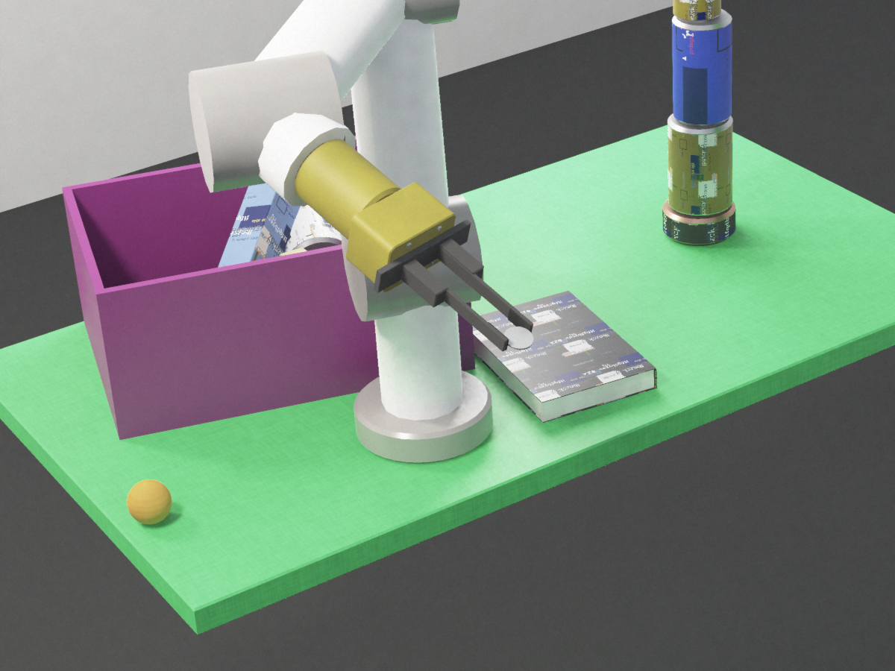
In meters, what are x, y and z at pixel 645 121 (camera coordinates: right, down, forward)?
(0.445, -0.482, 4.908)

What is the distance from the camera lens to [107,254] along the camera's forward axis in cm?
240.4

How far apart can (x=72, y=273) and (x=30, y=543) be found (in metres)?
0.959

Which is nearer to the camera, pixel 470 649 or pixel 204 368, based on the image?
pixel 204 368

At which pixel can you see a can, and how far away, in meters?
[699,168], 2.470 meters

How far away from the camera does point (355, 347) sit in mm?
2254

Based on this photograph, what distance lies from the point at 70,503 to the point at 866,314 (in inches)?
69.12

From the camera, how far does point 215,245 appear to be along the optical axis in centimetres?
243.6

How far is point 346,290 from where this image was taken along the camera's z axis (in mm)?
2220

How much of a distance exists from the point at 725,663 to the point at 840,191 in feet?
2.935

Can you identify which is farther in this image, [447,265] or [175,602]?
[175,602]

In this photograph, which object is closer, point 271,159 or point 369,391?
point 271,159

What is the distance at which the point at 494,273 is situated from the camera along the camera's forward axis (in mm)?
2491

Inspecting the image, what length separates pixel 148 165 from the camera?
4.856 meters

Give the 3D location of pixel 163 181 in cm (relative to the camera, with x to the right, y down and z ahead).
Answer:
(-31.0, -16.8, 238.2)

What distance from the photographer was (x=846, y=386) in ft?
12.710

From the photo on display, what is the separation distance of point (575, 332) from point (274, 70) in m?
0.590

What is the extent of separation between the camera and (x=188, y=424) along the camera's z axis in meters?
2.241
